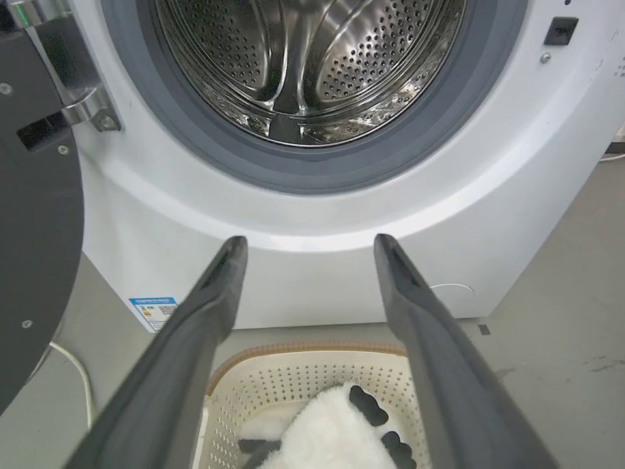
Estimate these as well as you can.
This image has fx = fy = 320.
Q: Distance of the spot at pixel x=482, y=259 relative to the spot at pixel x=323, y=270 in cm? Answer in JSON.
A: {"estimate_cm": 22.3}
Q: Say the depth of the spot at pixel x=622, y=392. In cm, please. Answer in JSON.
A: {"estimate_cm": 49.2}
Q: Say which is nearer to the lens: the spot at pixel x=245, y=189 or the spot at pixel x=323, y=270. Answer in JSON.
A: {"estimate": "spot at pixel x=245, y=189"}
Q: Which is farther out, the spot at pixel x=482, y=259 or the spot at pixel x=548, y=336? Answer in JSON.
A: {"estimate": "spot at pixel x=548, y=336"}
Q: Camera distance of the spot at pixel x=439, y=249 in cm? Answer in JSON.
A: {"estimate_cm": 41.9}
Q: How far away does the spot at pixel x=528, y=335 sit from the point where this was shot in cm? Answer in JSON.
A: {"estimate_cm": 56.9}
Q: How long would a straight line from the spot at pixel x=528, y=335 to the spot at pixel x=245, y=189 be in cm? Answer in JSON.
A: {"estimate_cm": 56.6}
